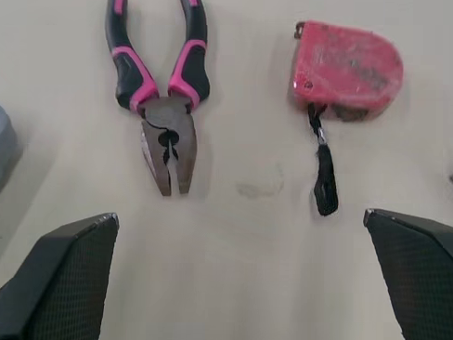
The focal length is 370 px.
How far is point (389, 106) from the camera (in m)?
0.216
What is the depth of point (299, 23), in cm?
24.0
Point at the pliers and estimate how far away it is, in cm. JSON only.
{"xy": [166, 124], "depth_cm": 19.4}
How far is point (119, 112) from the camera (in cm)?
21.4
